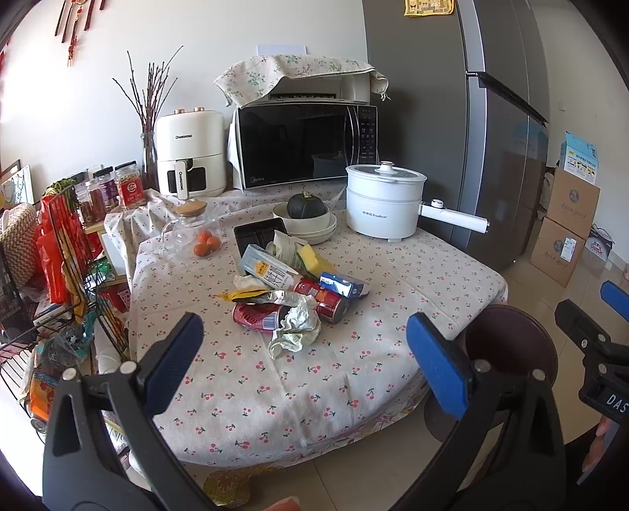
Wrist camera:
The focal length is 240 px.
distance camera the spot at (159, 170)
Answer: 66.2cm
Using depth, how far is the spot at (437, 67) from the spot at (190, 379)?
Answer: 101.5cm
Which of these is closer to the viewer: the spot at (510, 264) or the spot at (190, 379)?
Answer: the spot at (190, 379)
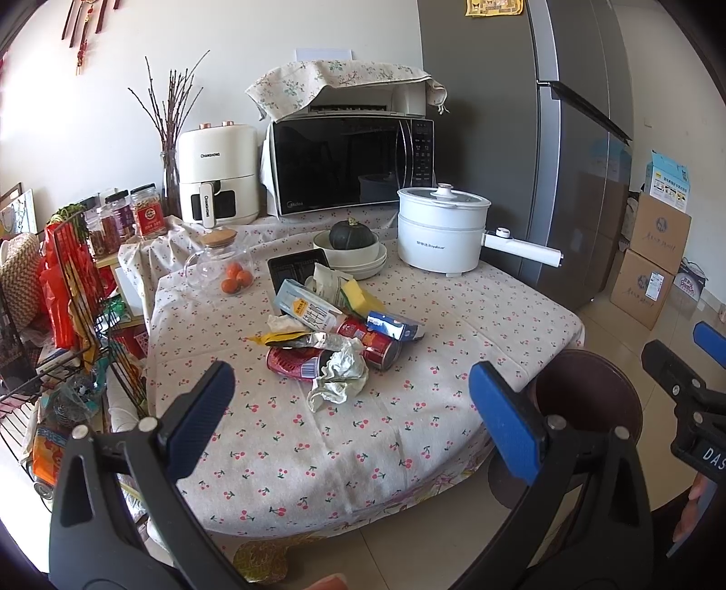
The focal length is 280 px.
distance camera the spot at (346, 188)
Answer: 69.9cm
Using depth, how far is the spot at (131, 285) from the spot at (545, 381)?
Answer: 104.2cm
Which of these is closer to the viewer: the spot at (497, 474) or the spot at (131, 285)?
Answer: the spot at (497, 474)
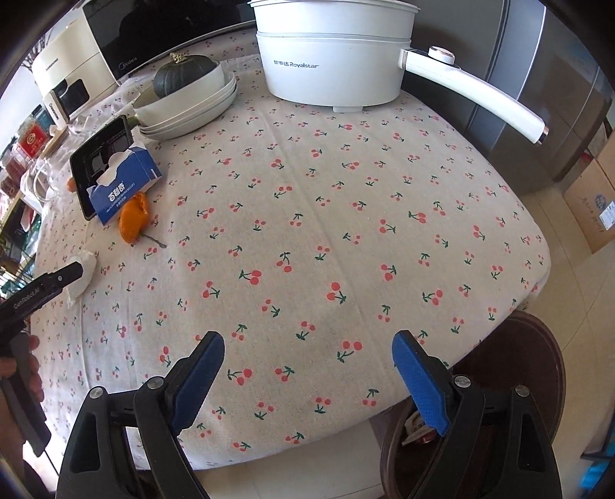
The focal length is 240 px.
distance camera the spot at (377, 265)
Answer: 17.6cm
Using depth, how far is the spot at (365, 218) from the spot at (380, 305)?
Answer: 7.6cm
Which of these is closer to the viewer: the spot at (365, 218) or the spot at (376, 162)?
Answer: the spot at (365, 218)
